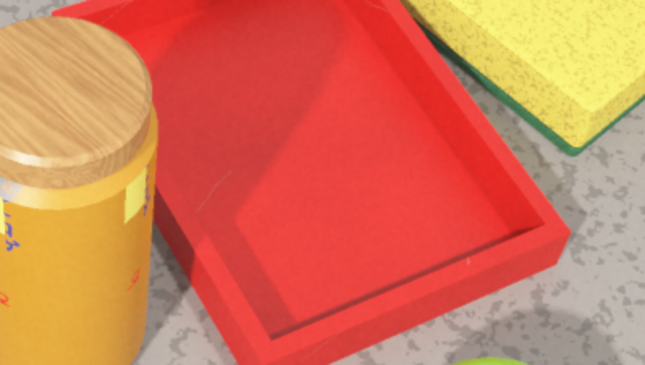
Input: Is it the jar seen at [55, 201] or the tray seen at [319, 155] that's closer to the camera?
Output: jar
Input: Compared with the point at [240, 20], is the point at [162, 331] farther from the camera? Yes or no?
Output: no
Input: Give the depth of the sponge seen at [539, 20] relative to the camera. (Unit: centimeters) Leave out the unit.
Output: 66.0
Input: Is the point at [555, 52] in excess of 90 centimetres from the lens? Yes or no?
Output: no
Input: What's the 3D distance the jar seen at [55, 201] to the tray seen at [319, 155]? (Unit: centimeters) Leave out the unit.
Output: 19.7
Input: Say the depth of the point at [440, 359]. (Unit: centimeters) Leave out the unit.
Output: 59.5
Input: What's the depth of the point at [188, 75] in this frame? (Unit: centimeters) Leave out the unit.
Output: 65.8
